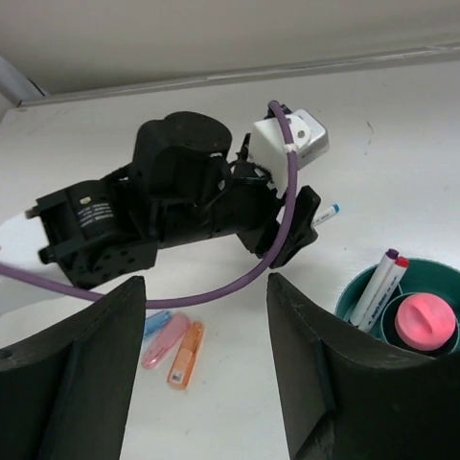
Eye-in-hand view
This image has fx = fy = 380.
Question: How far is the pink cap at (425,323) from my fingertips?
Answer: About 223 mm from the pink cap at (425,323).

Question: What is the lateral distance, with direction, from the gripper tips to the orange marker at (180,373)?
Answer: Probably 44 mm left.

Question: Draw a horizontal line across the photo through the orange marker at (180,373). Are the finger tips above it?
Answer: Yes.

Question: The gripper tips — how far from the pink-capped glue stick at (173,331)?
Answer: Something like 387 mm.

